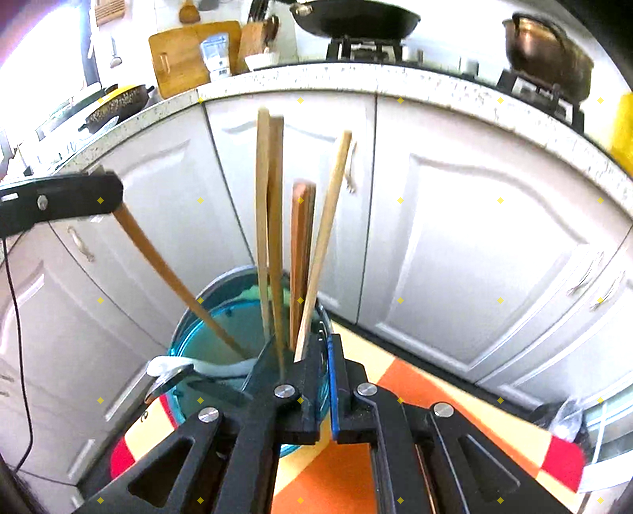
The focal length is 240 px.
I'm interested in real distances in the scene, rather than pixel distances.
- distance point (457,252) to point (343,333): 25.9 centimeters
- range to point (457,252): 37.6 centimeters
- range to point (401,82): 21.4 centimeters
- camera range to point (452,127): 23.8 centimeters
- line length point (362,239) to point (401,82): 32.9 centimeters
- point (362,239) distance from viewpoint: 50.2 centimeters
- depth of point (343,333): 28.1 centimeters
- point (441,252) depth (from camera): 40.0 centimeters
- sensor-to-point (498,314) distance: 39.6 centimeters
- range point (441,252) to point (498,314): 18.8 centimeters
